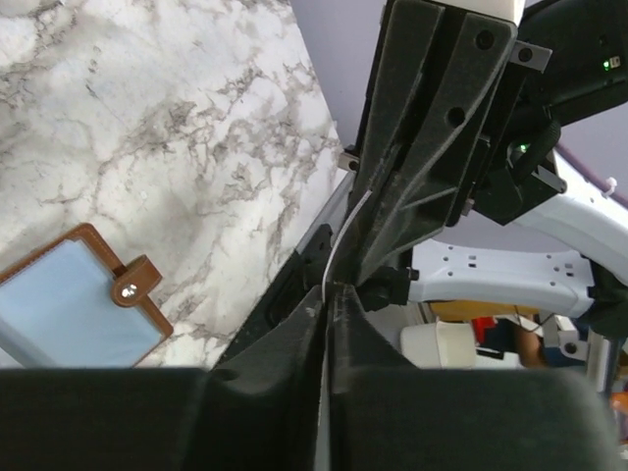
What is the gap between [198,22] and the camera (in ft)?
1.471

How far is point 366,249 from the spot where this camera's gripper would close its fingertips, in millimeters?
27

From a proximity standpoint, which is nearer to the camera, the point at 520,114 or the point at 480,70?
the point at 480,70

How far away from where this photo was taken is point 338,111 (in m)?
0.726

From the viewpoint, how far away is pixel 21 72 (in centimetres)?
29.2

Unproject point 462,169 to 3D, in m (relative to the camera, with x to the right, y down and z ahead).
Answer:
(0.072, -0.032, 0.200)

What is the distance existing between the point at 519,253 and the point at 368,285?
17.4cm

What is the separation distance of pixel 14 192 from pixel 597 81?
359mm

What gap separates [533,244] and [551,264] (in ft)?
1.044

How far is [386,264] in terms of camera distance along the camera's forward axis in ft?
1.543

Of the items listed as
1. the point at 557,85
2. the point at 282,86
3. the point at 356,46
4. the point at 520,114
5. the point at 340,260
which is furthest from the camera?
the point at 356,46

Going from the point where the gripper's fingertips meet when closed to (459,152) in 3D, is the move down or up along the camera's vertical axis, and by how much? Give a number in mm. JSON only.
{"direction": "up", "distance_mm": 60}

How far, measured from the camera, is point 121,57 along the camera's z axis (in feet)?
1.181

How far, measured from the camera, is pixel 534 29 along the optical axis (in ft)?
0.765

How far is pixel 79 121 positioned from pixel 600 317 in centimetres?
51.2

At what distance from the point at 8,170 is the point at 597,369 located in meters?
0.835

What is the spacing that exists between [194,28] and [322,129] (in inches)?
10.53

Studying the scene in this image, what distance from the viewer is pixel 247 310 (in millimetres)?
456

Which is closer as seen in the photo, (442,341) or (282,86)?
(282,86)

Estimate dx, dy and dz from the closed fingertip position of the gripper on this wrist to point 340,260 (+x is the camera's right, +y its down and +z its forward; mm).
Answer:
(5, -11, 17)

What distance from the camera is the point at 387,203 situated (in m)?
0.170

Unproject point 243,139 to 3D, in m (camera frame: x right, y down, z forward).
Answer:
(-0.078, -0.108, 0.490)

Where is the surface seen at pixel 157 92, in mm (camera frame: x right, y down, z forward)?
(-138, -126, 389)

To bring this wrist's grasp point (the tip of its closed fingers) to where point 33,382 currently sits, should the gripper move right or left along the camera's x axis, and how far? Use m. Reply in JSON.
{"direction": "left", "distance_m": 0.027}

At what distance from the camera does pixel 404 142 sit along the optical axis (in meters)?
0.182

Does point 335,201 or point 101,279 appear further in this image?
point 335,201

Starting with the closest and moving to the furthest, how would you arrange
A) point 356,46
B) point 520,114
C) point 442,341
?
point 520,114, point 356,46, point 442,341
